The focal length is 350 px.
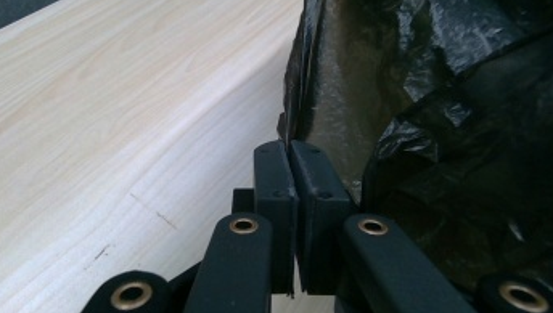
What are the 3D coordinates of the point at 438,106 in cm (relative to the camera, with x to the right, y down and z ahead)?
(4.3, -1.3, 9.5)

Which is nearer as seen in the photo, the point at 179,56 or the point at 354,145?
the point at 354,145

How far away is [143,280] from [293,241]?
0.037 metres

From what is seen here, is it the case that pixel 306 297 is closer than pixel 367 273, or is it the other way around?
pixel 367 273

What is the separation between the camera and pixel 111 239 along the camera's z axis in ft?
0.771

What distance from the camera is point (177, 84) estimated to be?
31.9cm

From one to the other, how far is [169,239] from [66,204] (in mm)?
81

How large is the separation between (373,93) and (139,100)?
239 mm

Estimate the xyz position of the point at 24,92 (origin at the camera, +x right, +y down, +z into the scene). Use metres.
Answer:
(-0.222, -0.057, 0.290)

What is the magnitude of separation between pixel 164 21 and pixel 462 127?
0.348m

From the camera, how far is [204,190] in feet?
0.871

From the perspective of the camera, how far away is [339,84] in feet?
0.456

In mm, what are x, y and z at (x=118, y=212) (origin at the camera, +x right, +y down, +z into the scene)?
(-115, 41, 246)

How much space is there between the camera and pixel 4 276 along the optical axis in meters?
0.212

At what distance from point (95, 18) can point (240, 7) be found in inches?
6.24

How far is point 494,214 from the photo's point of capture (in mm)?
99

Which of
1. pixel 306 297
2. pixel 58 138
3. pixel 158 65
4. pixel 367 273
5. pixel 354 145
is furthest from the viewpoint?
pixel 158 65

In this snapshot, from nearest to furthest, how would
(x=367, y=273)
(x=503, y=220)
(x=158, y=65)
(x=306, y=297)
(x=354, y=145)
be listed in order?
(x=367, y=273) < (x=503, y=220) < (x=354, y=145) < (x=306, y=297) < (x=158, y=65)

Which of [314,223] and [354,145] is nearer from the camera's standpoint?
[314,223]

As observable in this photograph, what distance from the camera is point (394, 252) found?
6.6 cm

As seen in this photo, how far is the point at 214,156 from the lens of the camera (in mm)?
283

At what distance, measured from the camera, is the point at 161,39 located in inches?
13.72

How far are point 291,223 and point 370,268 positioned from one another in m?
0.025
